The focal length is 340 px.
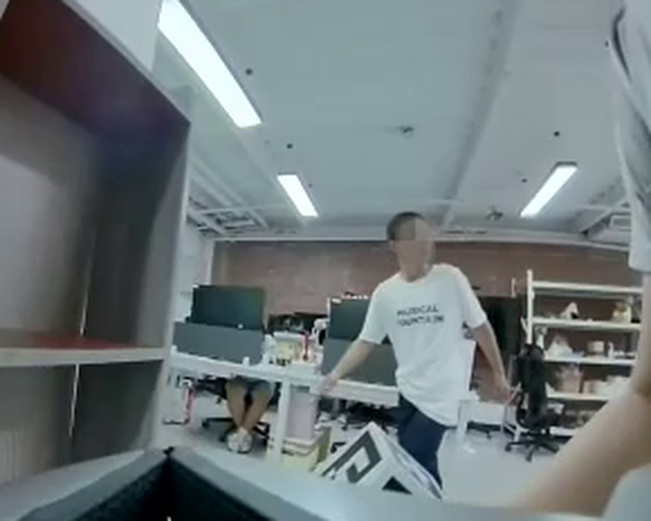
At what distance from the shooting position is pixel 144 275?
333 millimetres

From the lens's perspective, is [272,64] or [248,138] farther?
[248,138]

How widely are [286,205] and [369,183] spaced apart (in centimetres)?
112.2

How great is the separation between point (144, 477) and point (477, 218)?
5.457 metres

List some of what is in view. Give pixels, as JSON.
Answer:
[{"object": "white shirt", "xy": [432, 337]}]

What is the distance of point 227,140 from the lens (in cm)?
321.8

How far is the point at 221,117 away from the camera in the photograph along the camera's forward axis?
9.341ft

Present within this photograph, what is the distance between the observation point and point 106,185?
1.199ft

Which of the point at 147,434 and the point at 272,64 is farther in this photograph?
the point at 272,64

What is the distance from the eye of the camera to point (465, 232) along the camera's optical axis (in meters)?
5.134

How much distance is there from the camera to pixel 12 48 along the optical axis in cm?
18.9

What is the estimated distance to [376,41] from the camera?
7.295 feet

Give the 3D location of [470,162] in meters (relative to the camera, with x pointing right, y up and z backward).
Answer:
(1.433, 0.929, -3.490)

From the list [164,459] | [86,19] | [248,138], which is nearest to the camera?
[164,459]

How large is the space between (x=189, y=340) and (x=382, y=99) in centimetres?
246.2

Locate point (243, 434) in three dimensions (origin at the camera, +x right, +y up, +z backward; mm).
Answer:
(-554, -1366, -2421)

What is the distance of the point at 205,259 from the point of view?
473.4cm

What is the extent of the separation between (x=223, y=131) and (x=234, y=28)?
1201 millimetres
